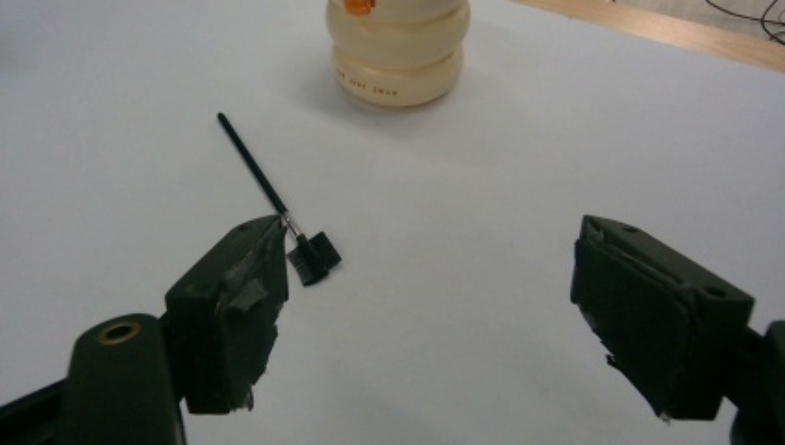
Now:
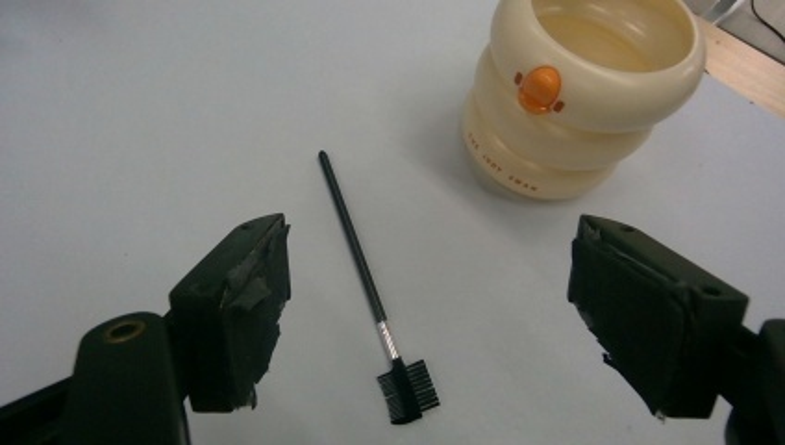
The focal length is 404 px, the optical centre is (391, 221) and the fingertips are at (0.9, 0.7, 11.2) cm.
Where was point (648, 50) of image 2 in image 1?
out of view
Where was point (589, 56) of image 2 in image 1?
out of view
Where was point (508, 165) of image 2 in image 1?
[370, 80]
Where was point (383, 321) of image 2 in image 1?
[285, 212]
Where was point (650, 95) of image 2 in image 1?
out of view
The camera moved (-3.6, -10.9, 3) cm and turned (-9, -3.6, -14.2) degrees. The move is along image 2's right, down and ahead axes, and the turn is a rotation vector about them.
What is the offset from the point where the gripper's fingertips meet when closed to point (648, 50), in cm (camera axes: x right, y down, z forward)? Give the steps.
In image 1: out of view, so can't triangulate
Estimated depth ≈ 21.5 cm
Right of the camera ≈ 13.9 cm
Down from the camera ≈ -9.2 cm
From the fingertips = (right, down, depth) - fingertips = (13.9, -9.2, 21.5) - (0.9, 0.7, 11.2) = (13.0, -9.9, 10.3) cm
Would closing now pinch that exact spot? no
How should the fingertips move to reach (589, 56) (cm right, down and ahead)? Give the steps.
In image 1: out of view, so can't triangulate
Estimated depth ≈ 23.7 cm
Right of the camera = (x - centre x) × depth / focal length = (589 - 391) × 23.7 / 404 = 11.6 cm
Down from the camera = (y - centre y) × depth / focal length = (56 - 221) × 23.7 / 404 = -9.7 cm
From the fingertips = (right, down, depth) - fingertips = (11.6, -9.7, 23.7) - (0.9, 0.7, 11.2) = (10.7, -10.4, 12.5) cm
Would closing now pinch that exact spot? no
